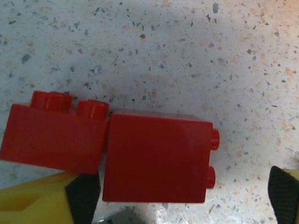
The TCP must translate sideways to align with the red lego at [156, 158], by 1.0 cm to the left.
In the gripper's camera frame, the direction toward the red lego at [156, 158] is up.
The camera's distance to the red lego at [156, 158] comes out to 8.4 cm.
